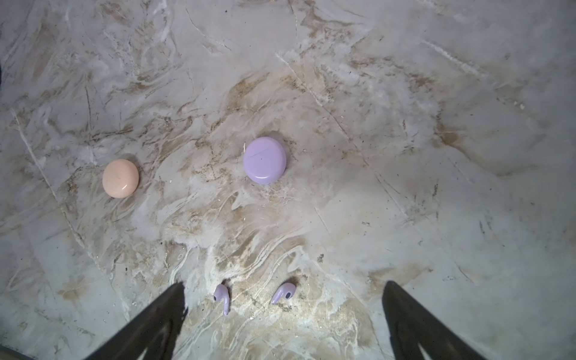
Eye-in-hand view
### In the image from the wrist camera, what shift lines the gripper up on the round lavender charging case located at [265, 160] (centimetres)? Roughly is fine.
left 2cm and up 0cm

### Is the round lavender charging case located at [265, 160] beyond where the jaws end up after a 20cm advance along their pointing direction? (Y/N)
N

